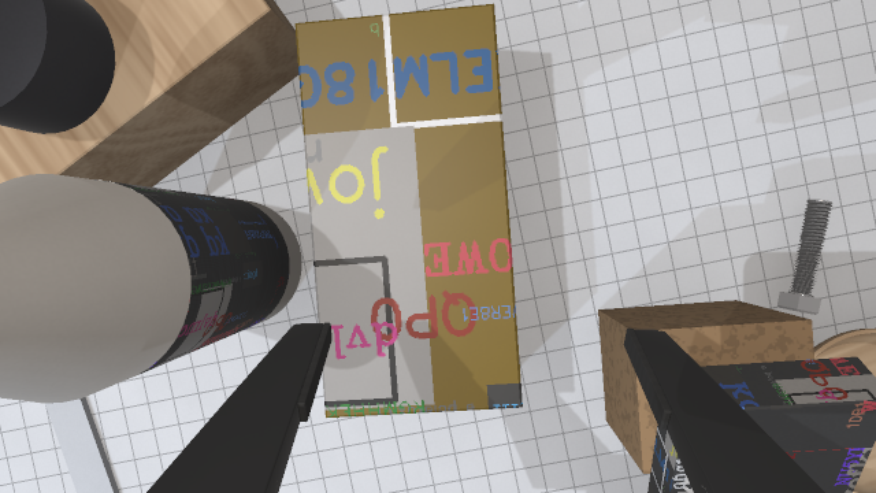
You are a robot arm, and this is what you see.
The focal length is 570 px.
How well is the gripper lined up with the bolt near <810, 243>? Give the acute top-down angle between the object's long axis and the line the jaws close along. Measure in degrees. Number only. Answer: 81
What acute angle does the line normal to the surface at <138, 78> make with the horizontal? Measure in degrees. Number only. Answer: 90
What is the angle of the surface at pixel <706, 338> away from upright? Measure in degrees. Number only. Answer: 90
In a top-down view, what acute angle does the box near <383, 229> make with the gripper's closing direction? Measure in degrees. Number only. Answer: 85
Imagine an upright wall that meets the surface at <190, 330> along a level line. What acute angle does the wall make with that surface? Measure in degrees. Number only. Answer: 0
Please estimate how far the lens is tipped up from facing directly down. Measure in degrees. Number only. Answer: 4
